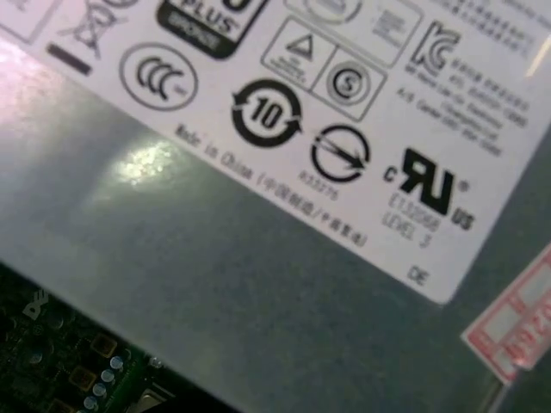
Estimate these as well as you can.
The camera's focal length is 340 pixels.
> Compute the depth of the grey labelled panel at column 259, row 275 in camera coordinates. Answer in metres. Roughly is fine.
Roughly 0.03 m.
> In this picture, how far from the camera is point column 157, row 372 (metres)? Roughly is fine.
Roughly 0.17 m.
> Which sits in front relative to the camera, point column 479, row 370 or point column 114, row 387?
Point column 479, row 370.
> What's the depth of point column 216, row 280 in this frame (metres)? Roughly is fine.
Roughly 0.03 m.
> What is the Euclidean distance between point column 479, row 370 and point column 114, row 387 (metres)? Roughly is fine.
Roughly 0.18 m.
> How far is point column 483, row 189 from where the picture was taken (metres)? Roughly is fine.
Roughly 0.03 m.
